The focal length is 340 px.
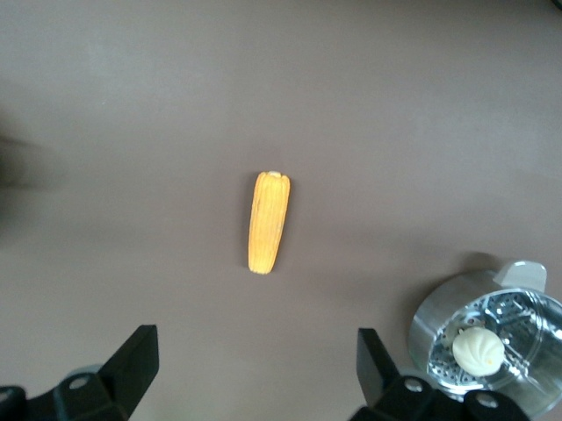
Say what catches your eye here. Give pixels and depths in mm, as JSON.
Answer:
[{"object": "white bun", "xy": [479, 349], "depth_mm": 551}]

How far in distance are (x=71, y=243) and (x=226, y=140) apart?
30.0 cm

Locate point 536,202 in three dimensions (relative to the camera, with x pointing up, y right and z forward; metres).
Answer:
(0.016, 0.410, 0.546)

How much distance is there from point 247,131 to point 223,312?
0.990 ft

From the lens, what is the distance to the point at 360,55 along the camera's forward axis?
0.490 meters

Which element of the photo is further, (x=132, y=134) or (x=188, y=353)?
(x=188, y=353)

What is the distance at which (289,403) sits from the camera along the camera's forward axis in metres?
0.616

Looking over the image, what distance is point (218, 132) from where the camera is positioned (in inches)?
19.99

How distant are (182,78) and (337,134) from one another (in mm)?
242

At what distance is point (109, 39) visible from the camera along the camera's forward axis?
0.476 metres

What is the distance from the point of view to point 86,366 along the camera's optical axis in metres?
0.587

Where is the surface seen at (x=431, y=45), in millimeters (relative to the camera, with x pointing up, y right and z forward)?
(243, 216, 489)

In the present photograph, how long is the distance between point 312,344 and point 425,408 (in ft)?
1.724

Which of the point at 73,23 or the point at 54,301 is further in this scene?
the point at 54,301

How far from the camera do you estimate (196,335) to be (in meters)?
0.580

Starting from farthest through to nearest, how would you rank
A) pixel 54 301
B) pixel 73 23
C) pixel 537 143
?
pixel 54 301, pixel 537 143, pixel 73 23

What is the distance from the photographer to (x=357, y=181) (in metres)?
0.529

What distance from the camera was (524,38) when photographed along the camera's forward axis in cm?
49.2
